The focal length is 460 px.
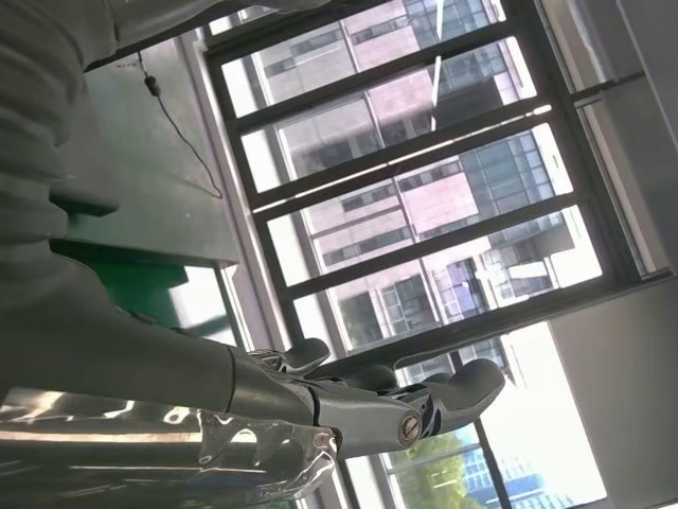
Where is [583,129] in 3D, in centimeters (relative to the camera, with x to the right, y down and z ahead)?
(136.0, -69.4, 242.8)

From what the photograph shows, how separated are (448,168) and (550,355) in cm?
124.8

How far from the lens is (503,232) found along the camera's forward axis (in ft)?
8.44

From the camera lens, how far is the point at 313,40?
2.91m

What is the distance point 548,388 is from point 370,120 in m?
1.93

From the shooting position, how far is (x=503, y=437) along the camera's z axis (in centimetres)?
262.9

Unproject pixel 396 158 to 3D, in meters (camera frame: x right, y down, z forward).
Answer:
(0.353, -0.578, 2.743)

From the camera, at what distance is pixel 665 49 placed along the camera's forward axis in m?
2.12

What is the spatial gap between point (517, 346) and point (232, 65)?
8.274ft

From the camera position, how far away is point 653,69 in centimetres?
212.8

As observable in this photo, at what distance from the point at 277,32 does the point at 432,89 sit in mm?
1058

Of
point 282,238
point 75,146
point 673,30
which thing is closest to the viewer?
point 75,146

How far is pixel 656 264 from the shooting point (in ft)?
7.61

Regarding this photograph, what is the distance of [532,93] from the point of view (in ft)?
8.34

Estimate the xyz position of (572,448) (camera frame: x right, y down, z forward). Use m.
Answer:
(1.364, 1.131, 2.523)

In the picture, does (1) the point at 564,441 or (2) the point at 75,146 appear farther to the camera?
(1) the point at 564,441

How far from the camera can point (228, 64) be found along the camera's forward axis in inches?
120.47

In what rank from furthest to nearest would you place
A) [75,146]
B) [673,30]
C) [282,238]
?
[282,238] → [673,30] → [75,146]

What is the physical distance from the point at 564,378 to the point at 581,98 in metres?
1.59

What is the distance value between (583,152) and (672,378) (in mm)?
1321

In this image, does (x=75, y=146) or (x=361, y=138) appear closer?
(x=75, y=146)

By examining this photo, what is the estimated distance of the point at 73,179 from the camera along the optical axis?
0.41m
